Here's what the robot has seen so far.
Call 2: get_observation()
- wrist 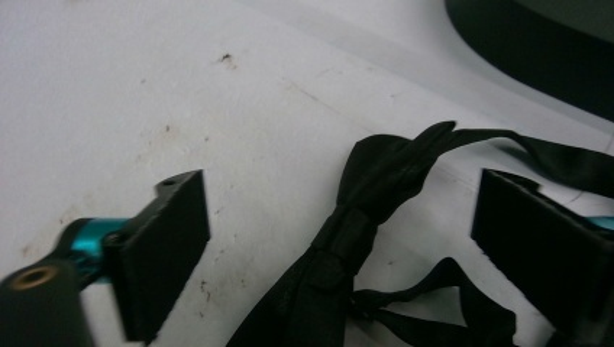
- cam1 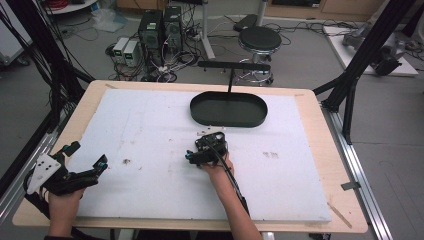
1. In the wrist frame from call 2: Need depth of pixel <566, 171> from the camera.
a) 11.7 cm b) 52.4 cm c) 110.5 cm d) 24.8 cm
a) 11.7 cm
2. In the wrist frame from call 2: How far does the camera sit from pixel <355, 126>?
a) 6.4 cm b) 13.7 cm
b) 13.7 cm
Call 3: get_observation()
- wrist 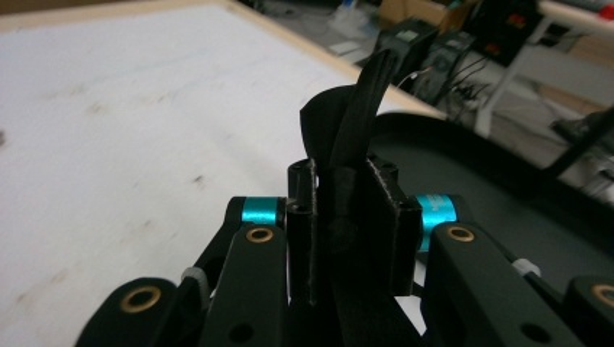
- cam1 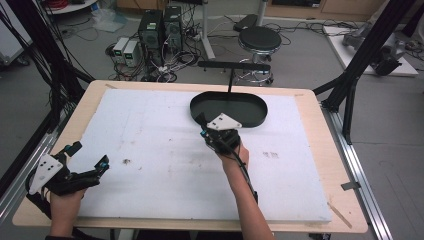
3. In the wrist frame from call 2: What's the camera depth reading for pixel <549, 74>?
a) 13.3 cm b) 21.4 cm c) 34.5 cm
a) 13.3 cm
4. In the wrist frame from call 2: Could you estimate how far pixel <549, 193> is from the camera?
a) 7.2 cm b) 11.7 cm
b) 11.7 cm
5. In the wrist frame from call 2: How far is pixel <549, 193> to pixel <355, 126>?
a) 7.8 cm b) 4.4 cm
a) 7.8 cm
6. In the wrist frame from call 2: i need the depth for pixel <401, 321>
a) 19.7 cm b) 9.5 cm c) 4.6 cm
b) 9.5 cm
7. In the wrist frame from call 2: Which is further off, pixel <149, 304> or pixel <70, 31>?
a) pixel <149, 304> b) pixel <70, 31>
b) pixel <70, 31>
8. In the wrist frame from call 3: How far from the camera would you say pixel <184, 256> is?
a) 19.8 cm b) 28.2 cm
a) 19.8 cm
